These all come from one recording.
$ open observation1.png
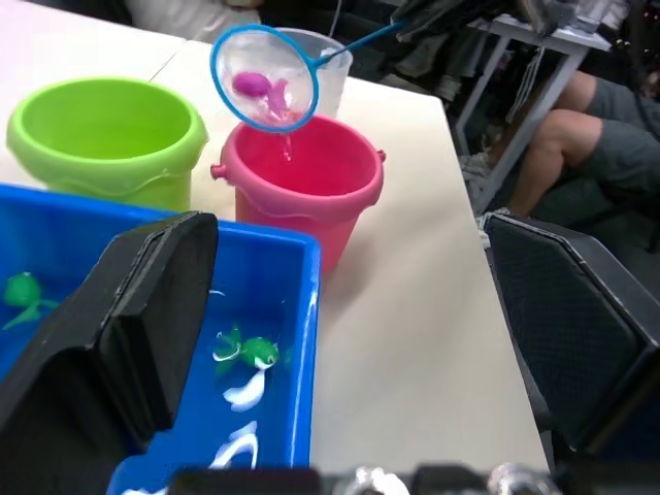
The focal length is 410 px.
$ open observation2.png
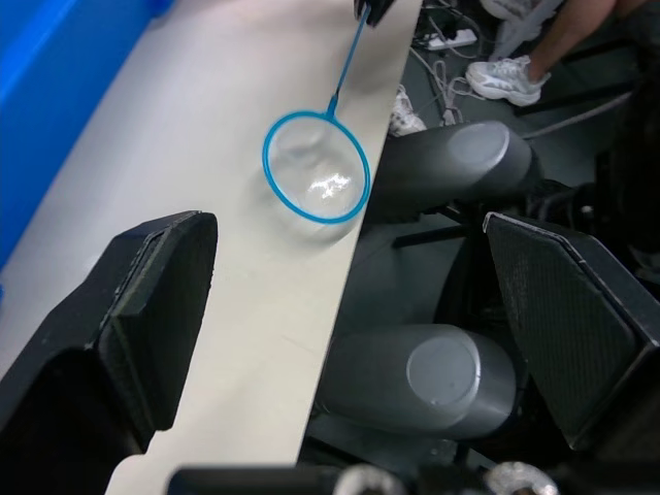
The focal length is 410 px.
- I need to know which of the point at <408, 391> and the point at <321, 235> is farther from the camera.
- the point at <408, 391>
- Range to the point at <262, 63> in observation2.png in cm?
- 30.9 cm
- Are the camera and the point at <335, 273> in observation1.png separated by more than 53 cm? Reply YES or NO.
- NO
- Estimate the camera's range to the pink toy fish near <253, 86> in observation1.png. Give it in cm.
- 27.0 cm
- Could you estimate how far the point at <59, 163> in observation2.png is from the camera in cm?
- 22.5 cm
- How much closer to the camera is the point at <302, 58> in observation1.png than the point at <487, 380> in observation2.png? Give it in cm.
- 7.7 cm
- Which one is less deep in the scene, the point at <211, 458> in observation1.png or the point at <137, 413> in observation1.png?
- the point at <137, 413> in observation1.png
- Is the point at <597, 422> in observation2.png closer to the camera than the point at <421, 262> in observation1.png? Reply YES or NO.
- YES
